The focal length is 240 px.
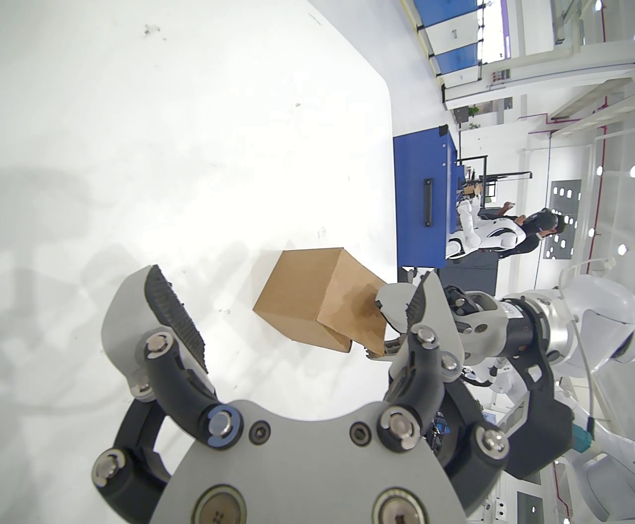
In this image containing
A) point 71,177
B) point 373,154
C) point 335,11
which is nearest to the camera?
point 71,177

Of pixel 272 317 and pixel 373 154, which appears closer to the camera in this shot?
pixel 272 317

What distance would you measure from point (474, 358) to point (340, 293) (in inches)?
6.08

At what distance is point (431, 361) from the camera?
0.257 feet

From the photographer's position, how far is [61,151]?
0.119 m

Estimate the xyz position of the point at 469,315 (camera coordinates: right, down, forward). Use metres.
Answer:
(0.141, 0.042, 0.206)

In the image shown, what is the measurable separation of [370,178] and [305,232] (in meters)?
0.266

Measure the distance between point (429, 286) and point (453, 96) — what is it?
662.1 centimetres

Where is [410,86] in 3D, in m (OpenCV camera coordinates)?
(1.433, -2.582, 3.239)

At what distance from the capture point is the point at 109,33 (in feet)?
0.425

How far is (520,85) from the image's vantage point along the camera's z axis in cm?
400.1

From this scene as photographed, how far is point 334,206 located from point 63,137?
31.3 cm

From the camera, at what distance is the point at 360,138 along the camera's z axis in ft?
1.470

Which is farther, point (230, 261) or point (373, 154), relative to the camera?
point (373, 154)

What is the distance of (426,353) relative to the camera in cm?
8.1

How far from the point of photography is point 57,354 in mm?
123

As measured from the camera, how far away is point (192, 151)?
0.598 feet

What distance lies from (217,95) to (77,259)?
0.167m

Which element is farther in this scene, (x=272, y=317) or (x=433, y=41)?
(x=433, y=41)

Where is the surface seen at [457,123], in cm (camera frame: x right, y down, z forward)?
(370.4, -360.5, 568.9)

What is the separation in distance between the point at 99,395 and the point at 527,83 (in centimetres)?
659.3

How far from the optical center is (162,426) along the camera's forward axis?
174mm

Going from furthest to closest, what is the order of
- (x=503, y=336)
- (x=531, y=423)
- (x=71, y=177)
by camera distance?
(x=503, y=336) > (x=531, y=423) > (x=71, y=177)
